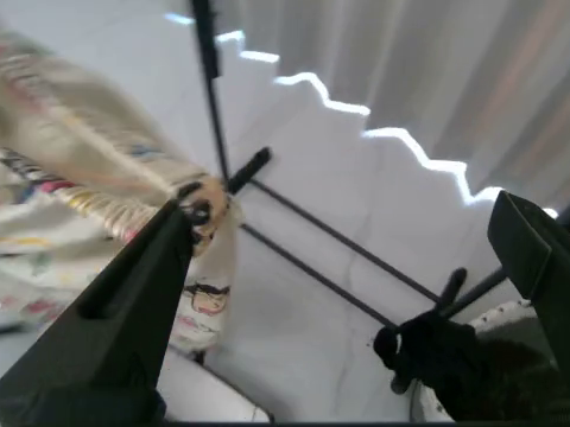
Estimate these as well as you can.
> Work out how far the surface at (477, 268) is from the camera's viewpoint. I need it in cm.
111.8 cm
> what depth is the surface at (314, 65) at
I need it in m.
1.442 m
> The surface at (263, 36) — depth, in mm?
1488 mm
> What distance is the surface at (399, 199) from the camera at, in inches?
48.3 in
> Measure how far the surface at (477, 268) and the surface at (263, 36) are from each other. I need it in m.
1.147 m
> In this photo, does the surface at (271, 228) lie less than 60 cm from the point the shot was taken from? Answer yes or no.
No
